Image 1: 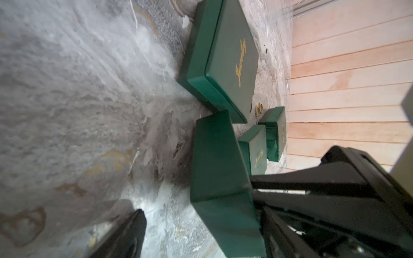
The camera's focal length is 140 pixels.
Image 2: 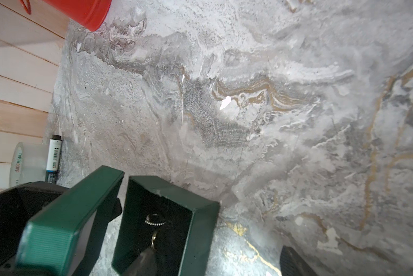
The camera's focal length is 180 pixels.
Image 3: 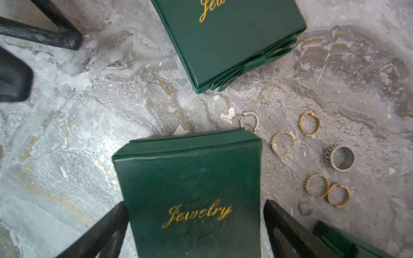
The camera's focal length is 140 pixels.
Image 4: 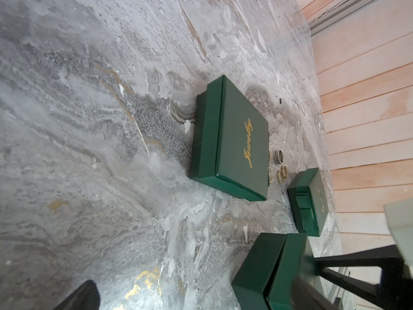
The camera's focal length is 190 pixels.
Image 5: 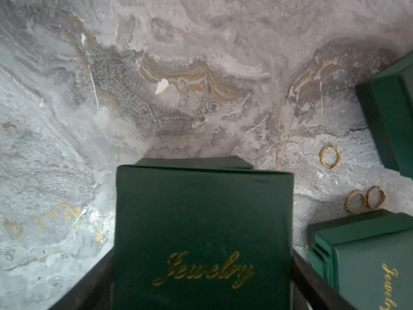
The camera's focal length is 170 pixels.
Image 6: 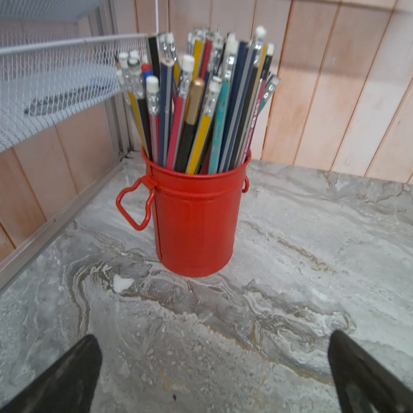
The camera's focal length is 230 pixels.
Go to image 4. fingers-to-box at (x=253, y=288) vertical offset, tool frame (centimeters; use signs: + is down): 7.8
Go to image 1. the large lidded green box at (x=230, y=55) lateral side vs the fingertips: right
